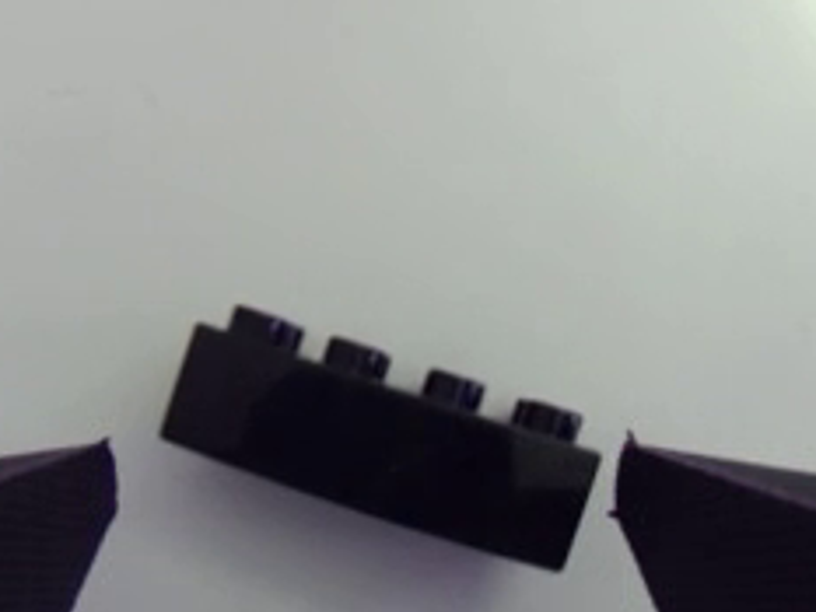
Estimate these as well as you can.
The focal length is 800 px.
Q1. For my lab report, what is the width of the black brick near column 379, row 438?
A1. 1.9 centimeters

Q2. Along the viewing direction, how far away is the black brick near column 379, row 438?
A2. 11.1 centimeters

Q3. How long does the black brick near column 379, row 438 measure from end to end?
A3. 6.3 centimeters

